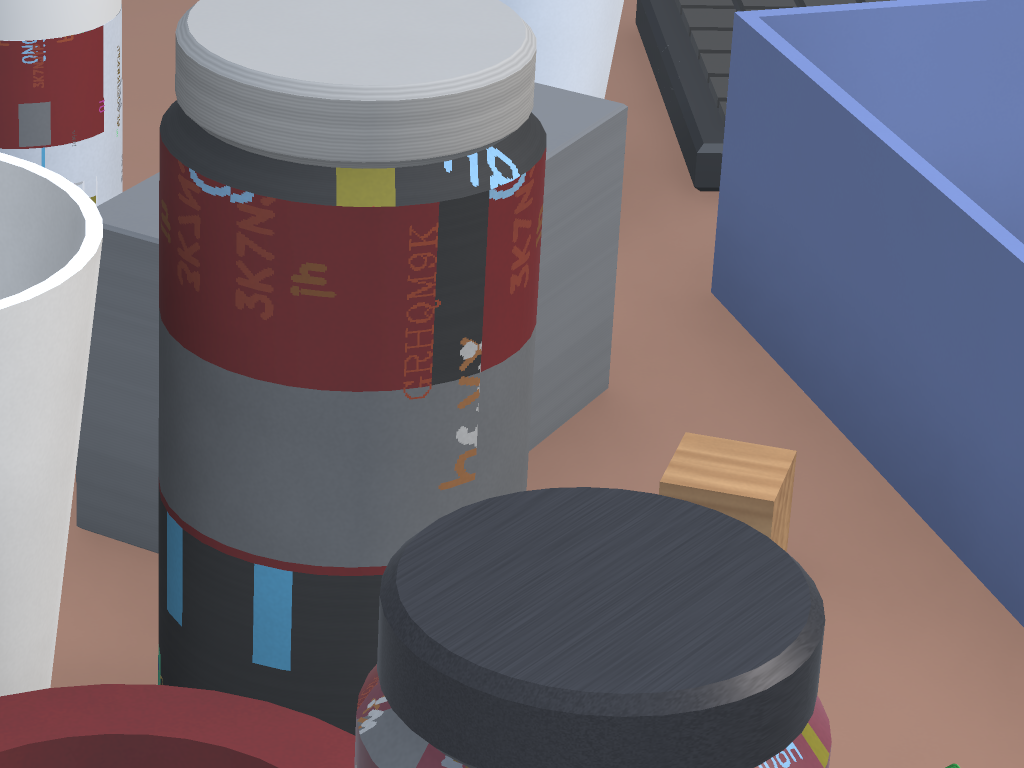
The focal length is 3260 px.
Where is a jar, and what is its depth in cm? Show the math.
Position in the image: (334, 321)
Endpoints: (159, 367), (533, 368)
Apparent size = sqrt((533 - 159)**2 + (368 - 367)**2) = 374 px
Physical size ~ 6.7 cm
Depth = focal length * physical size / apparent size = 3260 * 6.7 / 374 = 58.4 cm
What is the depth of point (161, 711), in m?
0.55
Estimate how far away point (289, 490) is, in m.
0.57
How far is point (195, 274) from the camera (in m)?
0.57
